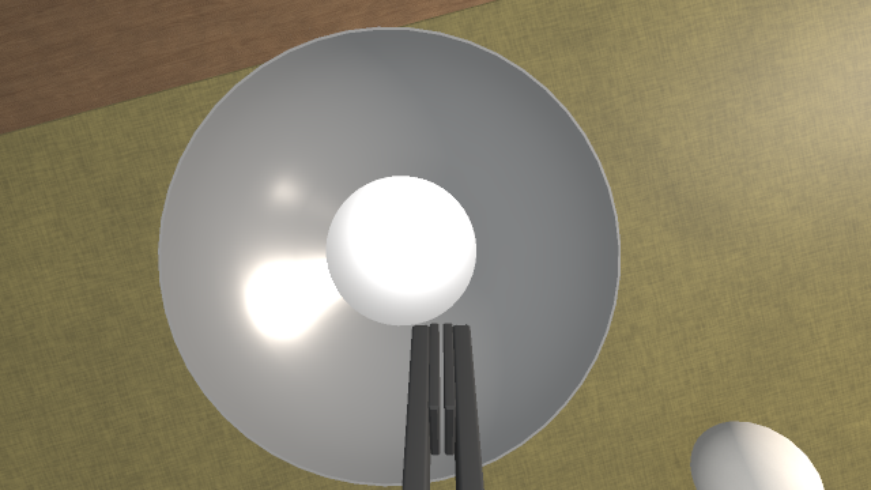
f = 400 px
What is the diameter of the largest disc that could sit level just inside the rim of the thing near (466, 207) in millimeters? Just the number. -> 235
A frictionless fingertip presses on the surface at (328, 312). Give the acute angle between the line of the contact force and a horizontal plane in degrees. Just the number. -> 56
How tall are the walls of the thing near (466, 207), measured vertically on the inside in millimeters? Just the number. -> 89
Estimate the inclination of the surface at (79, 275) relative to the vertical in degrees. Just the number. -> 90
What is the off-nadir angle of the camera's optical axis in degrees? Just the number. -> 4
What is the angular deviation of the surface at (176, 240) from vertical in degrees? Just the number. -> 6
